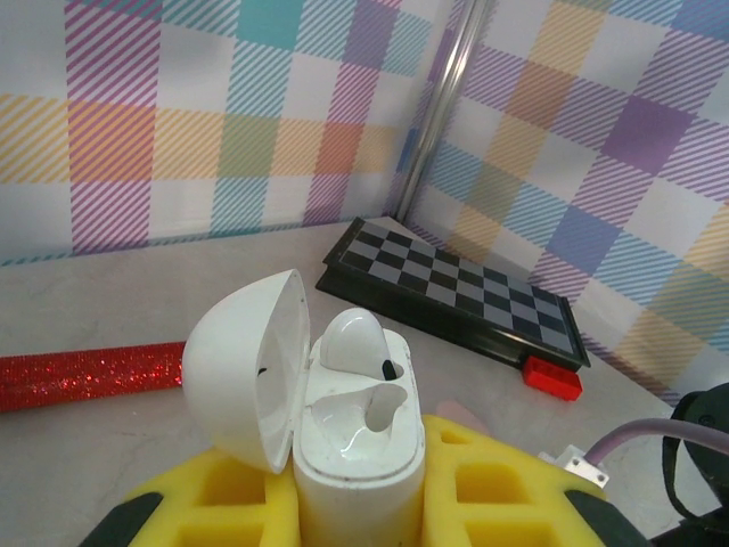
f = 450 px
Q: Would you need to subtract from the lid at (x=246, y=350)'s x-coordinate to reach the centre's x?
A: No
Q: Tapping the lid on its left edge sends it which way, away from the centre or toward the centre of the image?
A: Toward the centre
